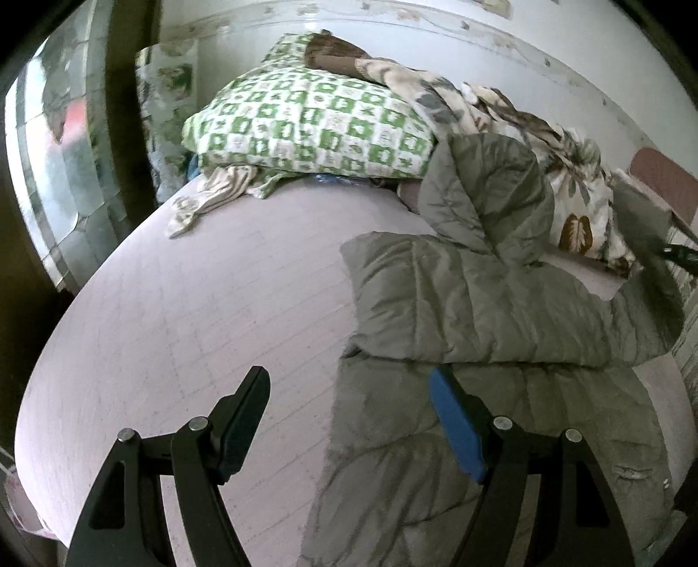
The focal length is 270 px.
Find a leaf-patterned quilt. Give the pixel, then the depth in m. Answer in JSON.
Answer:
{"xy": [567, 205], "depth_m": 0.481}

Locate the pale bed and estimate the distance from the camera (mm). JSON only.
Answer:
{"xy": [196, 327], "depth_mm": 265}

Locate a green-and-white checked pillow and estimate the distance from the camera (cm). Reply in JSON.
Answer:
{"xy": [314, 127], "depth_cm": 41.1}

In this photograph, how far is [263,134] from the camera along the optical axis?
424mm

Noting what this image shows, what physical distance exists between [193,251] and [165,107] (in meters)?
0.579

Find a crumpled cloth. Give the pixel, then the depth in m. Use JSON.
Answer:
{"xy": [210, 196], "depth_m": 0.441}

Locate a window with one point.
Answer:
(53, 153)

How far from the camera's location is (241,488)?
15.8 centimetres

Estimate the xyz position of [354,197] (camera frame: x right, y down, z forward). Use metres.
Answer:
(0.013, -0.209, 0.525)

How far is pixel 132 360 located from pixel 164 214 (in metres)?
0.353

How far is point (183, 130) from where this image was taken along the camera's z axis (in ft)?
1.543

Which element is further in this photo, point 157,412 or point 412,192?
point 412,192

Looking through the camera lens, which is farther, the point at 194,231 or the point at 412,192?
the point at 412,192

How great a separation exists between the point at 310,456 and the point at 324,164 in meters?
0.476

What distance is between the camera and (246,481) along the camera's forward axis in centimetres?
16.4

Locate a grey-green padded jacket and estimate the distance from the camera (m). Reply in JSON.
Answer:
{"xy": [489, 305], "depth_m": 0.274}

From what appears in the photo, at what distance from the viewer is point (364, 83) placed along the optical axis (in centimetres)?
41.9

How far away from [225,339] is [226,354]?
0.067ft

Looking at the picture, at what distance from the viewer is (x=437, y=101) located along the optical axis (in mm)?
395

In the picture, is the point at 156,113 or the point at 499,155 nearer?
the point at 499,155

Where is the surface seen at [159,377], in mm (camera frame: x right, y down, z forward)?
(-188, 79, 212)

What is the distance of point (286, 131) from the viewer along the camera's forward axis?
16.47 inches

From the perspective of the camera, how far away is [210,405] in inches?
8.10
